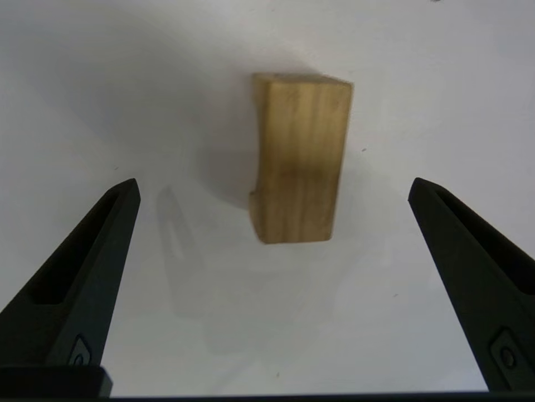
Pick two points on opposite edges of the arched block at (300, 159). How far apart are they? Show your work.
Real span ≈ 3.0 cm
Opposite edges: (258, 158), (342, 160)
Apparent span = √((342 - 258)² + (160 - 158)²) = 84 px
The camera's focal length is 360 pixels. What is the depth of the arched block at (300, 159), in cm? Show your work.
Depth = focal length × real span / apparent span = 360 × 3.0 / 84 = 12.9 cm
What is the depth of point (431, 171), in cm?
17.6
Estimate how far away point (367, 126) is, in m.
0.159
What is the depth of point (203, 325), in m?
0.190
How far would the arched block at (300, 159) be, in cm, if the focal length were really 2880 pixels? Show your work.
Depth = focal length × real span / apparent span = 2880 × 3.0 / 84 = 102.9 cm
